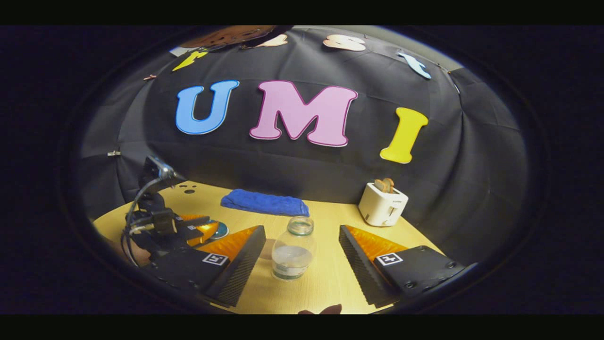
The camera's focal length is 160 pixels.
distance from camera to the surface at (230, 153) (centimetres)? I'd say 59.7 centimetres.
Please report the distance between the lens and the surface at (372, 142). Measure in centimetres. The camera is 58.9 centimetres from the surface at (372, 142).
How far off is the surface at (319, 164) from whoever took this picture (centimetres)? It's roughly 62.5 centimetres from the lens.
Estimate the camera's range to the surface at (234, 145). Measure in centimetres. It's about 58.3 centimetres away.
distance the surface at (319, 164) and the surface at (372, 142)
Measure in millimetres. The distance is about 254 millimetres.
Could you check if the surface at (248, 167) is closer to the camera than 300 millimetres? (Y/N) N.
